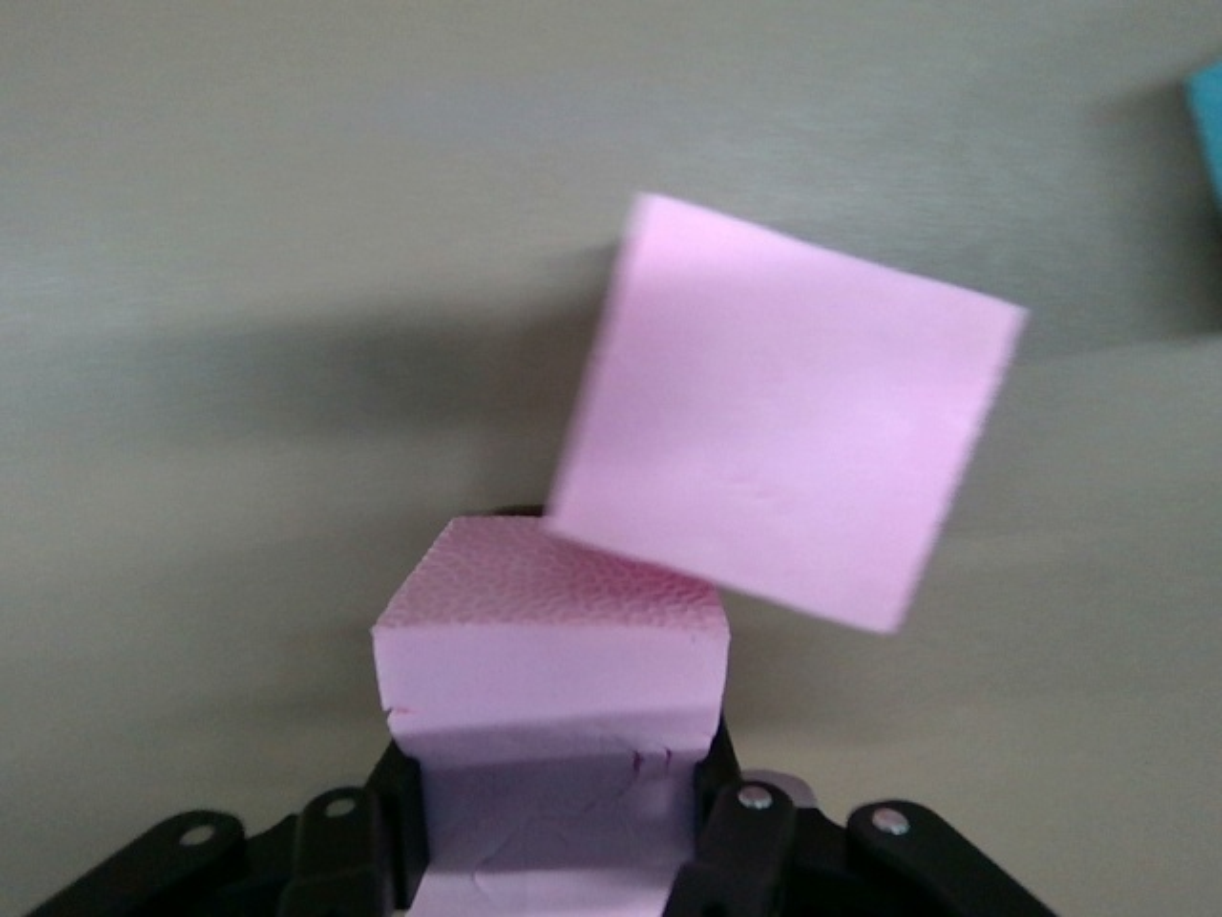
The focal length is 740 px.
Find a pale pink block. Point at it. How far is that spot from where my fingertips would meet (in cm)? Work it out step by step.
Where the fingertips would meet: pixel (566, 730), depth ~ 16.4 cm
Pale pink block: pixel (787, 392), depth ~ 11.8 cm
Forward = object depth - fingertip depth = 11.8 - 16.4 = -4.6 cm
Right of the fingertips ~ 3.8 cm
Down from the fingertips ~ -7.1 cm
Distance = sqrt(forward**2 + right**2 + down**2) = sqrt((-4.6)**2 + 3.8**2 + (-7.1)**2) = 9.3 cm
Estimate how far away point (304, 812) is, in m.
0.113
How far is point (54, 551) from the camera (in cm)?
19.4
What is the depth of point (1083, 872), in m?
0.200
